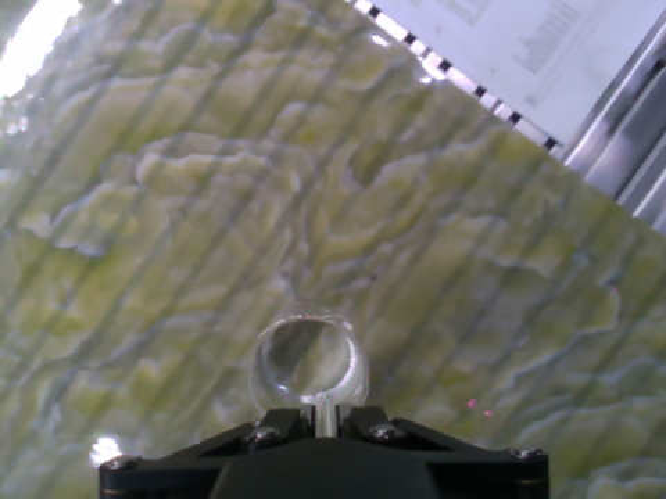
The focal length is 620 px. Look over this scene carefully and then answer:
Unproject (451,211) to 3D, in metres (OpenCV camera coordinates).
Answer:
(0.108, -0.035, 0.570)

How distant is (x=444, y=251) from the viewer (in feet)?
1.876

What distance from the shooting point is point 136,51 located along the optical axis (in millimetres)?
557

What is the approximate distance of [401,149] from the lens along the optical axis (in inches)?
22.26

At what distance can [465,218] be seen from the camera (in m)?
0.570

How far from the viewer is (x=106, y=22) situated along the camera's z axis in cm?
55.4

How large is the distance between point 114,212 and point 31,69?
0.144 m

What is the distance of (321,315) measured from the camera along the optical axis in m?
0.568

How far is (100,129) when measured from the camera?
56.2 cm

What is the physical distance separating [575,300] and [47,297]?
1.576 feet

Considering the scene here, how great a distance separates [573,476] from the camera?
1.918 ft

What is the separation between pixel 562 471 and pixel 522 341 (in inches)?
5.04

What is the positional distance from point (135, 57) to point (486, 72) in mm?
313

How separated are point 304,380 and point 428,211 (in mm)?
191

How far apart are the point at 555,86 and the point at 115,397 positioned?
1.605 ft

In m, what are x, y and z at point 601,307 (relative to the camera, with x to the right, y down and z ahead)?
(0.246, 0.053, 0.576)

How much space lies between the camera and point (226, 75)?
55.9 cm

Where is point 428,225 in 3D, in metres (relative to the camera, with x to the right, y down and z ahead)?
(0.087, -0.022, 0.570)
